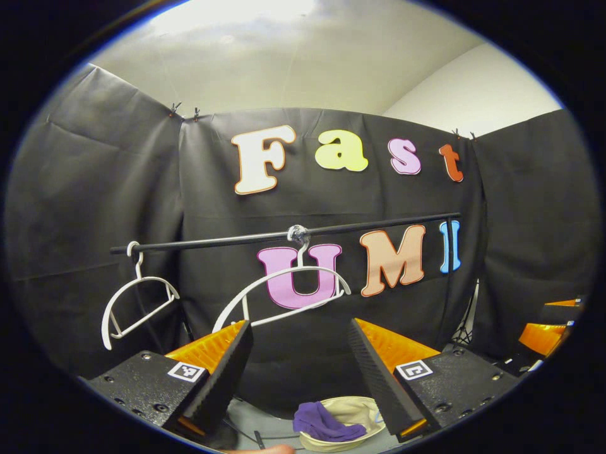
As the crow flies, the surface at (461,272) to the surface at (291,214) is 33.8 in.
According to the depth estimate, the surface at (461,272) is 28.7 in from the camera.
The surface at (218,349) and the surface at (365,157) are 34.4 in apart.
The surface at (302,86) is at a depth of 59.6 in.
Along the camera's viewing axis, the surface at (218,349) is 3.9 in out.
